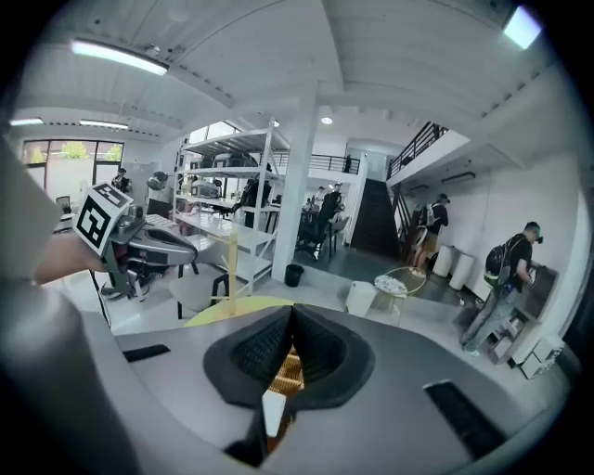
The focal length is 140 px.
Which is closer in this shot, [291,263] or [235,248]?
[235,248]

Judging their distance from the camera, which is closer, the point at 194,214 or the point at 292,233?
the point at 292,233

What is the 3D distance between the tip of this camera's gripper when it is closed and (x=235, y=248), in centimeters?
33.3

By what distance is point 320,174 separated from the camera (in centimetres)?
680.1

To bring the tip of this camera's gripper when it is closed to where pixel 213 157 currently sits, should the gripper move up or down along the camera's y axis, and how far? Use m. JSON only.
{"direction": "up", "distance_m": 1.240}

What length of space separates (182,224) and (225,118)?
2394 millimetres

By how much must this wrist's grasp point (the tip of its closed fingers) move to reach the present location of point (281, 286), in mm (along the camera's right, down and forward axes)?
(-189, 685, 1830)

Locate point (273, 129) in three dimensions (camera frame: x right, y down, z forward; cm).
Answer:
(-23.5, -112.9, 128.6)

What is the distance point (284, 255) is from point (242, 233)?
69.7 cm

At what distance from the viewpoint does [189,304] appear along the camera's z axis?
735 millimetres

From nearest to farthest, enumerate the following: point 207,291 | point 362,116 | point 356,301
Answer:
point 207,291 → point 356,301 → point 362,116

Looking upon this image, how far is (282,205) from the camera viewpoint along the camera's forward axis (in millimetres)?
1823

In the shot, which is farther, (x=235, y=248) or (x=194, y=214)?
(x=194, y=214)

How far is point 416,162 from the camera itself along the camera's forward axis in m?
2.841

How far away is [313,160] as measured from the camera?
695.4 cm

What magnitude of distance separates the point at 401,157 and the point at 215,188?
21.652 ft

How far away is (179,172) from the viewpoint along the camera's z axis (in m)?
1.881

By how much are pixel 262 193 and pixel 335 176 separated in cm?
621.0

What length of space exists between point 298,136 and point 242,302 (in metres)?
1.892

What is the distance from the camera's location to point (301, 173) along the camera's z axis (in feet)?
5.476

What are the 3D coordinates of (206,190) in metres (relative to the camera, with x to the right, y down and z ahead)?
(-1.357, -0.676, 1.887)

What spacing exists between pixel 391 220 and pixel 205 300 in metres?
5.017

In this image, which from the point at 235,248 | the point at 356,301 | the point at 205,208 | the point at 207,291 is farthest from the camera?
the point at 205,208

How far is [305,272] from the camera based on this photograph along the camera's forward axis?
203.4 centimetres

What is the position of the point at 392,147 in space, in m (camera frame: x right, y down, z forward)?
(4.692, -4.262, 5.348)

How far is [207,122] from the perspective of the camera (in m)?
2.294

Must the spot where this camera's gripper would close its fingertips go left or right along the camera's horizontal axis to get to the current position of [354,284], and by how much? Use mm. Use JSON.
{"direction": "right", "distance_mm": 688}
